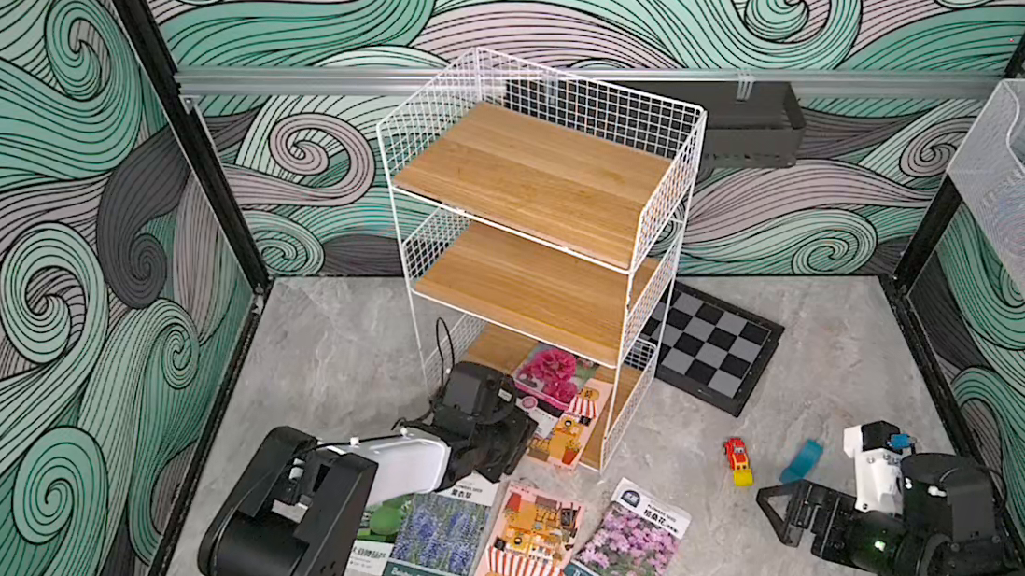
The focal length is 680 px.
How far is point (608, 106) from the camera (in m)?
0.79
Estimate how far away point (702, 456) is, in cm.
100.4
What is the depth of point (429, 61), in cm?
96.4
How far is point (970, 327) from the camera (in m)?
1.10
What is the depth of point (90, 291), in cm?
82.8
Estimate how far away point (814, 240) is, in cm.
123.1
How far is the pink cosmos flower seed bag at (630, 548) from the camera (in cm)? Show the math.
Edge pixels: (590, 526), (671, 569)
Physical span ≈ 11.8 cm
Span in pixels = √((671 - 590)² + (569 - 526)²) = 92 px
Depth = focal length × physical span / span in pixels = 680 × 11.8 / 92 = 87.2 cm
